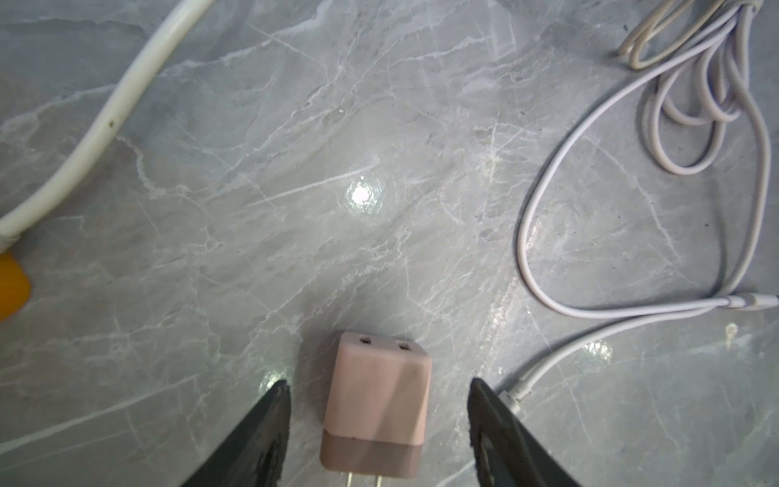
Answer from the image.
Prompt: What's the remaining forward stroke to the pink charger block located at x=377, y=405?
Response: 7 mm

